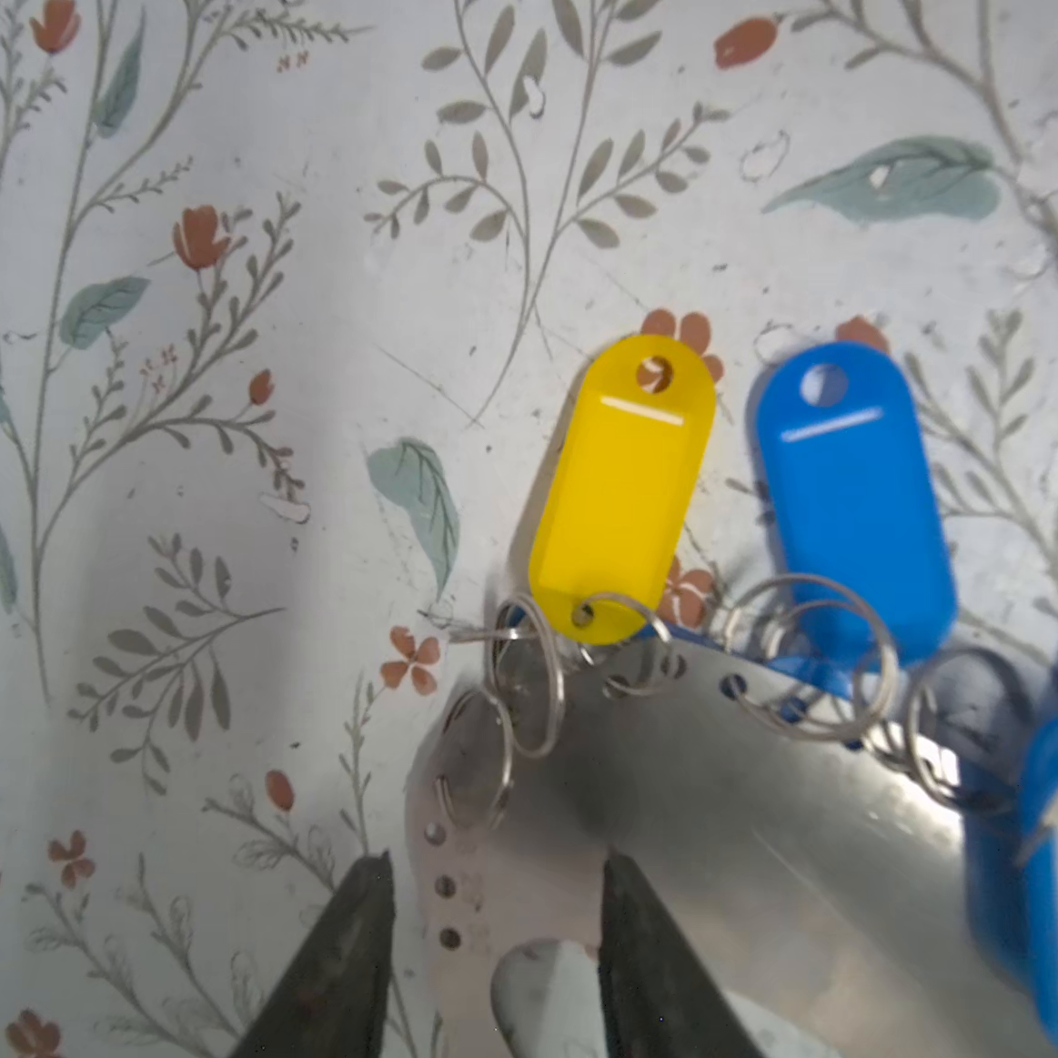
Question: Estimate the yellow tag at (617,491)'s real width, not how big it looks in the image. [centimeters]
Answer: 2.3 centimeters

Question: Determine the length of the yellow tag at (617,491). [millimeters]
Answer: 50 millimeters

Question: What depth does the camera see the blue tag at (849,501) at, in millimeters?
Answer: 95 millimeters

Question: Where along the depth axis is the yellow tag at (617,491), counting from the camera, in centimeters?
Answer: 10.2 centimeters

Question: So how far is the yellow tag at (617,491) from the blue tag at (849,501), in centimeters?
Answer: 3.6 centimeters

